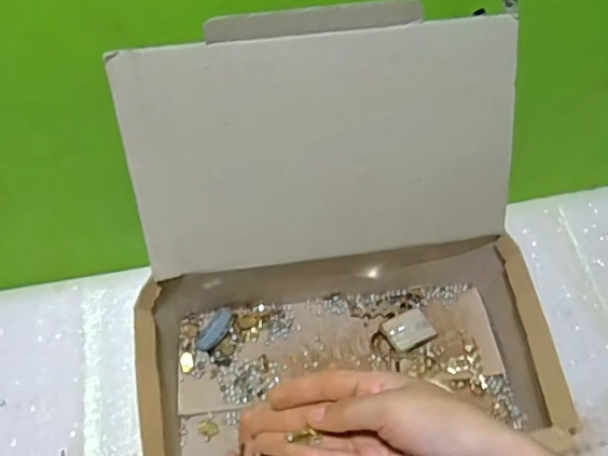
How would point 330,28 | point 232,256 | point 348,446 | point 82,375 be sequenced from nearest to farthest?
point 348,446, point 330,28, point 232,256, point 82,375

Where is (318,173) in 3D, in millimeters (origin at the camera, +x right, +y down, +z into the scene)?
(13, -47, 522)

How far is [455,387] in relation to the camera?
556 millimetres

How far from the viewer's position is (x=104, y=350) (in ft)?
2.011

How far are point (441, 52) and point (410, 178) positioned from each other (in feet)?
0.352

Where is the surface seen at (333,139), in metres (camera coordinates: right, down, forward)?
(0.025, -0.074, 0.510)

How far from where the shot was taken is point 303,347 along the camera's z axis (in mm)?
596

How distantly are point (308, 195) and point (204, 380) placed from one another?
0.674ft

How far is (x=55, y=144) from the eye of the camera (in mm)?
497

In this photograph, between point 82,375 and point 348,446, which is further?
point 82,375

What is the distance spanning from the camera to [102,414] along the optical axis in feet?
1.892

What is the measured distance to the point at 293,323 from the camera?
24.15 inches

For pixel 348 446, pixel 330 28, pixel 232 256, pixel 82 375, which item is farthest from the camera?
pixel 82 375

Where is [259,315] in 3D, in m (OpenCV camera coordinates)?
(-0.045, 0.089, 0.616)

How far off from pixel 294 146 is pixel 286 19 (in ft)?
0.337

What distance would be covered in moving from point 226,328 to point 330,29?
30.3cm

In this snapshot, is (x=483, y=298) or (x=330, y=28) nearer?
(x=330, y=28)

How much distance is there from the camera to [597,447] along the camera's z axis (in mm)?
533

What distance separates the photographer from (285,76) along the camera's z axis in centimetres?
47.7

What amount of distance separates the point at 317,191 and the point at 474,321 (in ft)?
0.715

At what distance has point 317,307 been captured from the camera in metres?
0.628

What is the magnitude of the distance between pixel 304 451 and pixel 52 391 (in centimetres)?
34.1
